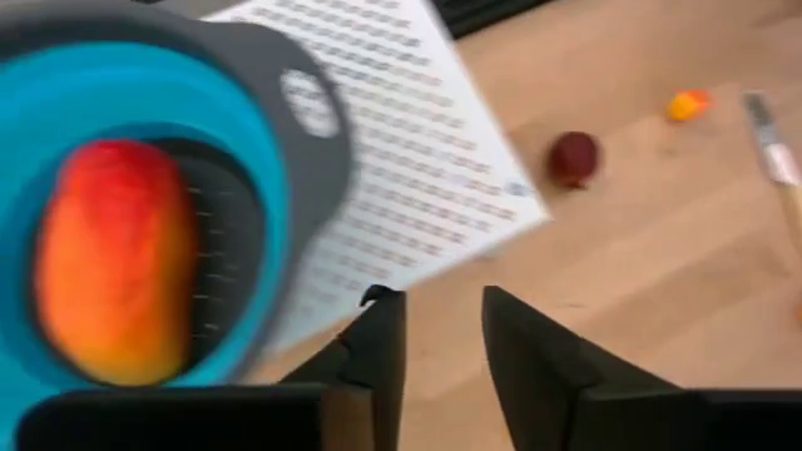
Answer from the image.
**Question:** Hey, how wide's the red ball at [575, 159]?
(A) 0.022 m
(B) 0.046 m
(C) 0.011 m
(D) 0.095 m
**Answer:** (B)

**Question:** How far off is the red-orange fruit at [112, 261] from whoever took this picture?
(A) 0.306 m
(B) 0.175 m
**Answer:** (B)

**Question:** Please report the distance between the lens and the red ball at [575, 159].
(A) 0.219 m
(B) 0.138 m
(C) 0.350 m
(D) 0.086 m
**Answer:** (C)

